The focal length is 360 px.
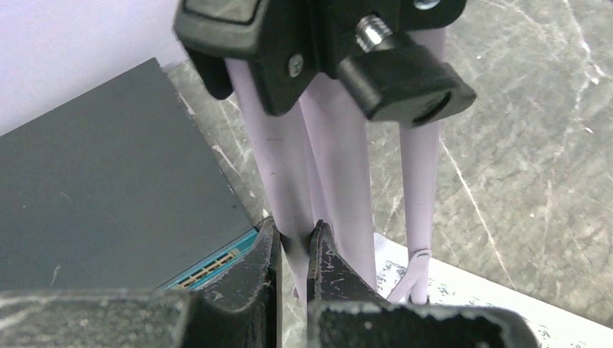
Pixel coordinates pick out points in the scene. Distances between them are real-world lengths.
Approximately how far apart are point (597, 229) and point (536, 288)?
8.9cm

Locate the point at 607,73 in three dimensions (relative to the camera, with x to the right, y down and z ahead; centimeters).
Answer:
(36.2, -12.0, 42.4)

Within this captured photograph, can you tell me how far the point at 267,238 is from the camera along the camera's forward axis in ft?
0.382

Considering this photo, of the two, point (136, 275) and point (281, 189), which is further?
point (136, 275)

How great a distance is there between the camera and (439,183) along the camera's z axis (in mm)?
388

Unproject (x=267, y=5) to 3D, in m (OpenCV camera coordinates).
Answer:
(-0.007, -0.032, 0.069)

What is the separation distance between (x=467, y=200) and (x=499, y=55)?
0.704 ft

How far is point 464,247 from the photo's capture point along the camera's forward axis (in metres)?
0.351

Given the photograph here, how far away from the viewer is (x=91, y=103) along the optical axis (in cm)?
45.7

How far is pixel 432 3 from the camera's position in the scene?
92mm

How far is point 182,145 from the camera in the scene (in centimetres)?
40.7

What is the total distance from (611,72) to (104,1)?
60.7 centimetres

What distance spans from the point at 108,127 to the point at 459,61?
0.442 meters

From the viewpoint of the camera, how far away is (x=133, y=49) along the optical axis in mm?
489

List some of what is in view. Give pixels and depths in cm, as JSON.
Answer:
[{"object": "black knob clamp", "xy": [398, 73], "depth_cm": 7.1}]

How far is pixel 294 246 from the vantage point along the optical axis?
11.1cm

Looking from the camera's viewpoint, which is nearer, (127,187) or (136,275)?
(136,275)

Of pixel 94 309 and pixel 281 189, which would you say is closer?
pixel 94 309
